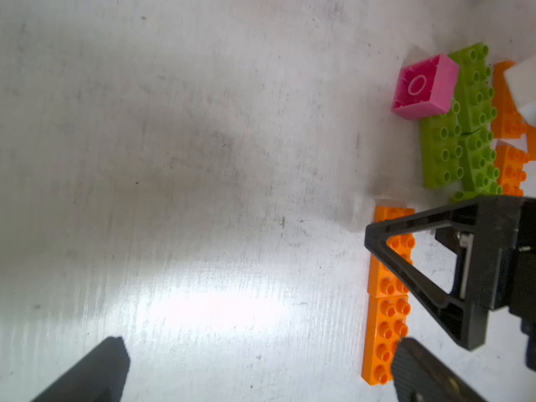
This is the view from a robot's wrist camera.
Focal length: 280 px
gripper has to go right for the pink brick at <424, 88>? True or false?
True
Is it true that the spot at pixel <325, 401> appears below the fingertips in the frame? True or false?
True
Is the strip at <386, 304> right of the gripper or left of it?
right
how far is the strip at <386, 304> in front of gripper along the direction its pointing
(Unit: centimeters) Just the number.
8.6
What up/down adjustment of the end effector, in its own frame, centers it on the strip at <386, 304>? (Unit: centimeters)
7.1 down
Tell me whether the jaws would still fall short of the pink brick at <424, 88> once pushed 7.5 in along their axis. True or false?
False
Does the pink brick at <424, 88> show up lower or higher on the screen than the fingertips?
Higher
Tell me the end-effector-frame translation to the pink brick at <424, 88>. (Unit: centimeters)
11.1 to the right, 6.5 up, 13.5 forward
